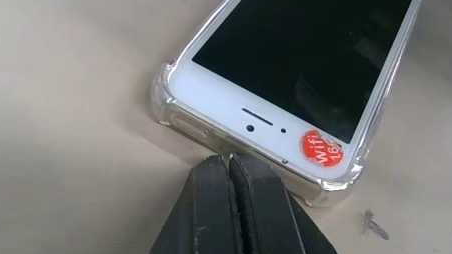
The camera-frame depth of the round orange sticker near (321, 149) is 11cm.
